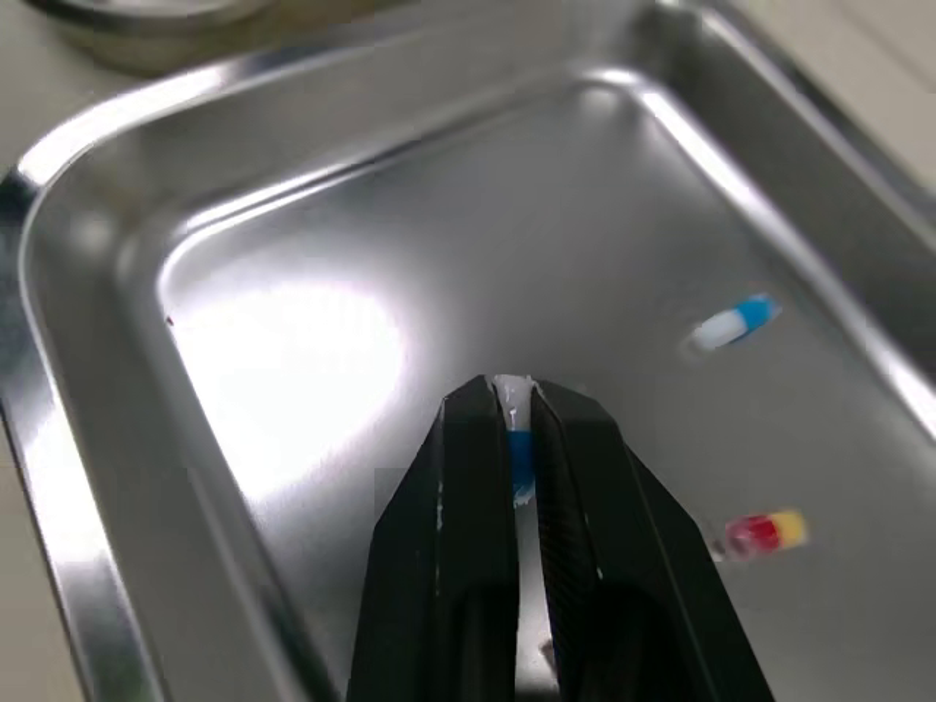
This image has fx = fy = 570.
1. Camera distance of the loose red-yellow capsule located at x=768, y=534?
12.7 cm
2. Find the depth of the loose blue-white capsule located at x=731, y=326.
14.8 cm
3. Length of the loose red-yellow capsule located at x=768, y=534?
1.9 cm
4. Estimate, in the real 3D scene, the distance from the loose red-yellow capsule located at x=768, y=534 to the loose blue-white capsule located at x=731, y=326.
5.2 cm
